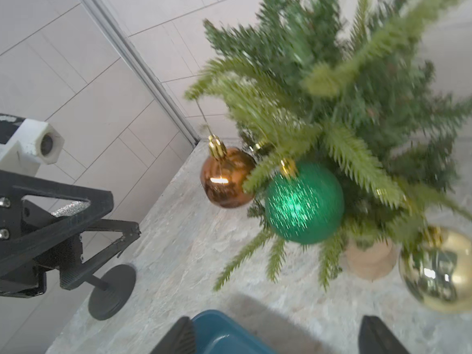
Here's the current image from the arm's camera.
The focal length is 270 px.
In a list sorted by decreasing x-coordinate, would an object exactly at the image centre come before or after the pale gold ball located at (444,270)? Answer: after
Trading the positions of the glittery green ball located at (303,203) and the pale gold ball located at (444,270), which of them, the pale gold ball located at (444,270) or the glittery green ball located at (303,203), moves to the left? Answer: the pale gold ball
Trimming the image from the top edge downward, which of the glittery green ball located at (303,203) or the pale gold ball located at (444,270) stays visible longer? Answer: the pale gold ball
